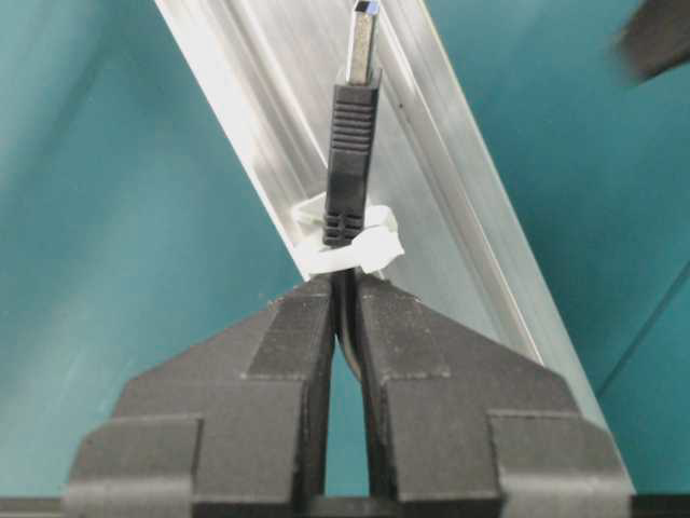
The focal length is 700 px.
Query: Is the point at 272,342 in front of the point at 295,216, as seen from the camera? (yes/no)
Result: yes
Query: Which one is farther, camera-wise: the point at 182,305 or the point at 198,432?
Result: the point at 182,305
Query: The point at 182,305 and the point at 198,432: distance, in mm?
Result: about 154 mm
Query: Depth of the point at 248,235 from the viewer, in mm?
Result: about 218 mm
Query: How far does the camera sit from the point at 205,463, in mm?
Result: about 68 mm
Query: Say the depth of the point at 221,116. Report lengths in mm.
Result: about 192 mm
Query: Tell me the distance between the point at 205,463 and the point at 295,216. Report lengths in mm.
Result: about 128 mm
